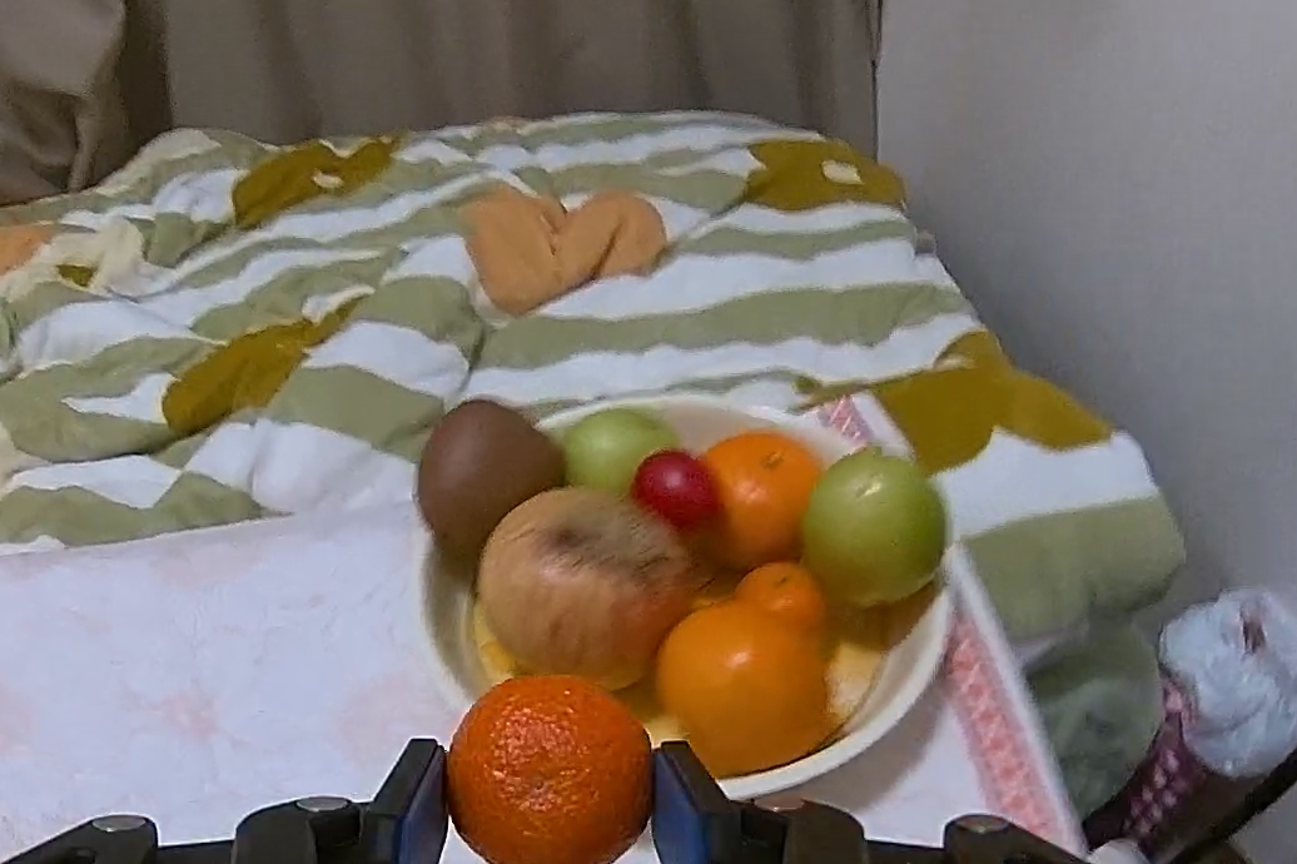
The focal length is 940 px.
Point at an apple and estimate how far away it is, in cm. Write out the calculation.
Location: (874, 531)
Edge pixels: (851, 602), (899, 457)
Span in pixels = sqrt((899 - 851)^2 + (602 - 457)^2) = 153 px
Physical span ≈ 5.3 cm
Distance = focal length * physical span / span in pixels = 940 * 5.3 / 153 = 32.6 cm
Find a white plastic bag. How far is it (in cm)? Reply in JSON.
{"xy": [1235, 655], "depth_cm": 61.0}
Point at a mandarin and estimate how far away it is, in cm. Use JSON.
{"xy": [546, 763], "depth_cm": 13.0}
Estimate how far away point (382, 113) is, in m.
1.374
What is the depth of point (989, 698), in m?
0.314
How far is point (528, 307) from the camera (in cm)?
89.3
